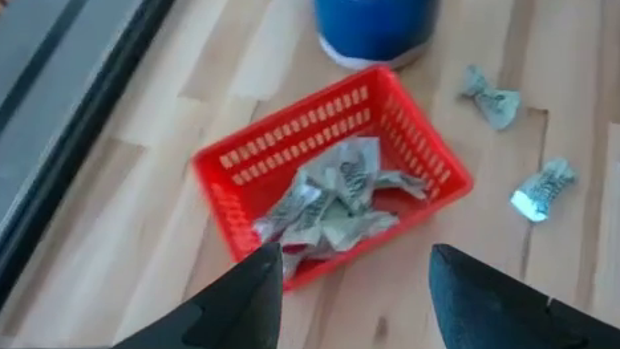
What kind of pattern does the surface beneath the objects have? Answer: Wood grain in light and darker planks
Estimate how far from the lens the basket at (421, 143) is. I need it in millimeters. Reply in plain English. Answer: From where the picture was taken, the basket at (421, 143) is about 293 mm away.
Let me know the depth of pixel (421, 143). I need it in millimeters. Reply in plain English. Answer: The picture puts pixel (421, 143) at a depth of 293 mm.
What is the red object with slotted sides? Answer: It is a small plastic basket.
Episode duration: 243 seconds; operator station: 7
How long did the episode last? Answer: The episode lasted 243 seconds.
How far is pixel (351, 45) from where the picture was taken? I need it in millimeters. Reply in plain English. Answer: Pixel (351, 45) appears at a camera distance of 343 mm.
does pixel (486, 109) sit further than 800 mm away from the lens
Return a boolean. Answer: False
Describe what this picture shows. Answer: A gripper is held over a wooden surface with a red plastic basket of wrapped candy-like items, two more of them lying to the right, and a blue object at the top.
